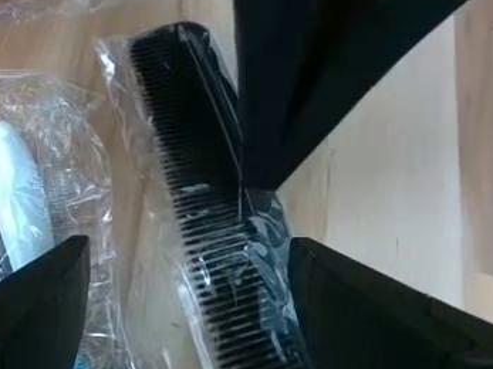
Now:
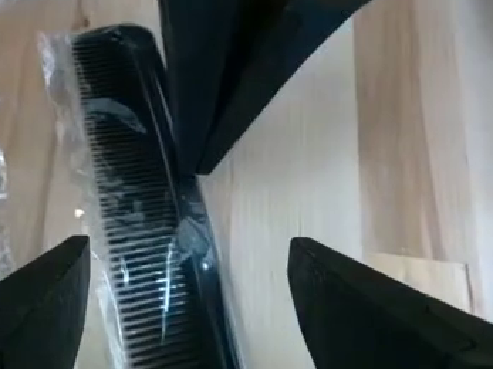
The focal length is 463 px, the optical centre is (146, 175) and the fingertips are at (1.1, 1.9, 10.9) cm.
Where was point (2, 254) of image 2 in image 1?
[106, 248]
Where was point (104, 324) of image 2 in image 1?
[190, 325]
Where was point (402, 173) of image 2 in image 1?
out of view
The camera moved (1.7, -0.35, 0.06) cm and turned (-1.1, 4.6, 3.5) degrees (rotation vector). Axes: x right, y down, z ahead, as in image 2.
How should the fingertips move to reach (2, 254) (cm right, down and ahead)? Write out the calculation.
Match in image 1: (106, 248)
Lens distortion: small
With the camera's turn undone = (106, 248) rotated by (1.1, -4.6, -3.5) degrees = (73, 243)
Disparity in x = 73 - 2 = 71 px
Pixels from centre = 73 - 146 = -73 px
Depth = (focal length × move right - pixels from centre × move ahead) / disparity = (463 × 1.7 - (-73) × 0.06) / 71 = (787.1 - (-4.38)) / 71 = 791.48 / 71 = 11.1 cm
Right of the camera = (x - centre x) × depth / focal length = (2 - 146) × 11.1 / 463 = -3.5 cm
Down from the camera = (y - centre y) × depth / focal length = (254 - 175) × 11.1 / 463 = 1.9 cm
From the fingertips = (right, down, depth) - fingertips = (-3.5, 1.9, 11.1) - (1.1, 1.9, 10.9) = (-4.6, 0.0, 0.2) cm
Between the fingers? maybe
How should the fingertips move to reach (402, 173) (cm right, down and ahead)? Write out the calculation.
Match in image 1: out of view, so can't triangulate
Depth ≈ 15.4 cm
Right of the camera = (x - centre x) × depth / focal length = (402 - 146) × 15.4 / 463 = 8.5 cm
Down from the camera = (y - centre y) × depth / focal length = (173 - 175) × 15.4 / 463 = -0.1 cm
From the fingertips = (right, down, depth) - fingertips = (8.5, -0.1, 15.4) - (1.1, 1.9, 10.9) = (7.4, -2.0, 4.5) cm
Between the fingers? no
